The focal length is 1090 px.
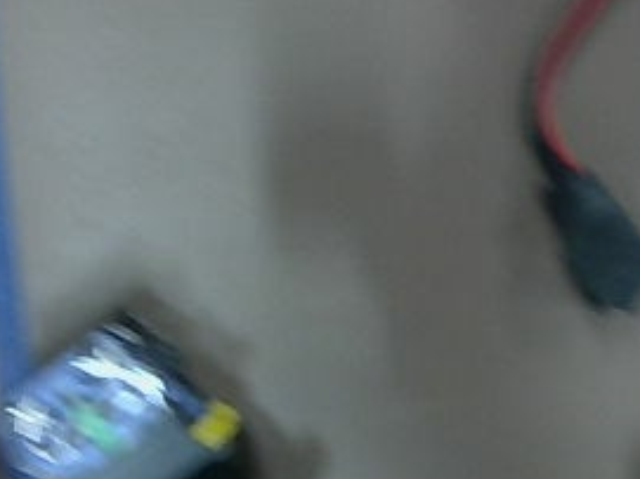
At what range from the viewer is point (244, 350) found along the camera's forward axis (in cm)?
28.4

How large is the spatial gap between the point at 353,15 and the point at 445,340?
0.09 meters

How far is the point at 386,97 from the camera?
0.27 m

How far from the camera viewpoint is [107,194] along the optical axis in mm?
275

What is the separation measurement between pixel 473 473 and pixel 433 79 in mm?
106

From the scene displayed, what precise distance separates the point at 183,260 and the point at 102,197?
0.081 ft

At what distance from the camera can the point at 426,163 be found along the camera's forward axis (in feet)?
0.90

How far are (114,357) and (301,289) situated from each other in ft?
0.16

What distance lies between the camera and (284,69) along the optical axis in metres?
0.27

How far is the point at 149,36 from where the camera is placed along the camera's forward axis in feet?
0.88

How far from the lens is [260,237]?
0.912 feet

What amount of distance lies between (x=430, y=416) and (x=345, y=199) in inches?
2.46

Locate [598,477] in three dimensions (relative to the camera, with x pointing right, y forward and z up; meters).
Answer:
(0.076, 0.291, -0.065)

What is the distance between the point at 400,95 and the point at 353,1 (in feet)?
0.08

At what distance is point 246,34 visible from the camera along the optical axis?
267mm

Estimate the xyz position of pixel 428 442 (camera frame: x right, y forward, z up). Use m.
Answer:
(0.029, 0.290, -0.054)

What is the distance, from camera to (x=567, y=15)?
0.874ft

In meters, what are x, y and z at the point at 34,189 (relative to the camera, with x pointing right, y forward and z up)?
(-0.068, 0.275, 0.012)
